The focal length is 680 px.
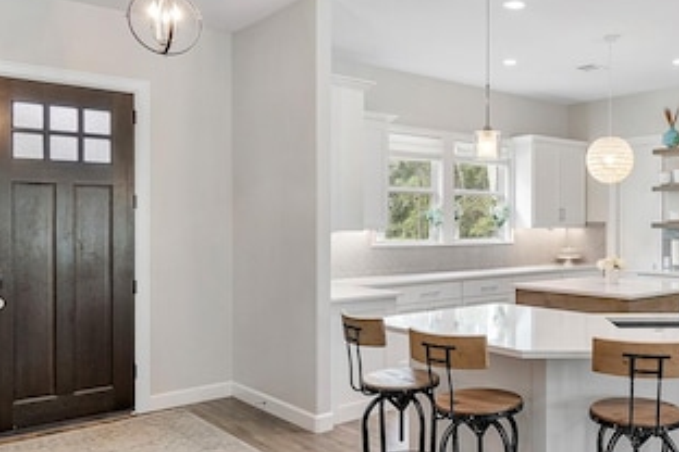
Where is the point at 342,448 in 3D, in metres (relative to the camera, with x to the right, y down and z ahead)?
(0.04, 1.44, 4.39)

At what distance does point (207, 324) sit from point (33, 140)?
180 centimetres

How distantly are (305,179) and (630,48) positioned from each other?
3.20 meters

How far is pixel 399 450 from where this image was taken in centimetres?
405

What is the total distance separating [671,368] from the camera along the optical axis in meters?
2.36

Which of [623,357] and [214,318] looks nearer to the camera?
[623,357]

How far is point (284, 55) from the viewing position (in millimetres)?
5196

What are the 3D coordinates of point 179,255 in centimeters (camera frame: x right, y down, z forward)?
(-120, 24, 568)

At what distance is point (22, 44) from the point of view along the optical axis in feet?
17.0

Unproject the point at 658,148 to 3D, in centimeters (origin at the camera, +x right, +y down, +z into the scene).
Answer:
(346, -85, 689)

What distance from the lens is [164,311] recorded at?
18.4 ft

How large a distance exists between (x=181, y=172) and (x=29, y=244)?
1162mm

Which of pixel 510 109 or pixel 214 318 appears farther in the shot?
pixel 510 109

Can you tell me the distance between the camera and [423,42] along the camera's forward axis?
591 cm

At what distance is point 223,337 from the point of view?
5.85 m

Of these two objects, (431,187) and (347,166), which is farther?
(431,187)

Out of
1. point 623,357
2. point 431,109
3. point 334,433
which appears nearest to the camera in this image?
point 623,357

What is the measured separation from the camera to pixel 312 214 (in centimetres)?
482

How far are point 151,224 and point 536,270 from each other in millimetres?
4005

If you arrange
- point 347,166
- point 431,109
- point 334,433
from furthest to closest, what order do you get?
point 431,109, point 347,166, point 334,433

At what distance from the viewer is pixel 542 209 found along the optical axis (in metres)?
7.57

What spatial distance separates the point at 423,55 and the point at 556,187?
2.49 meters

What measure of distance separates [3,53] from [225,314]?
2.37 meters
